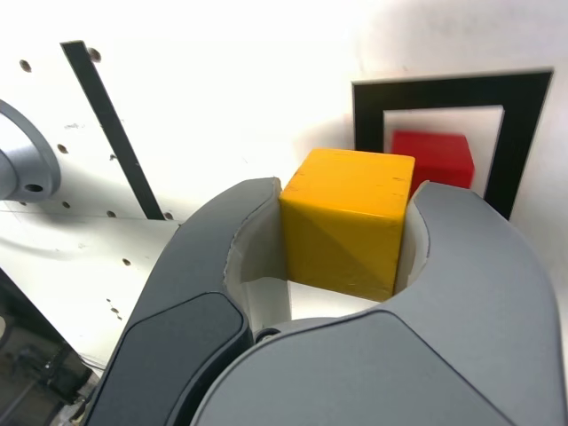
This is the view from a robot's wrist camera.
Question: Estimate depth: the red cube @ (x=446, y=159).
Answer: Close to 6.9 inches.

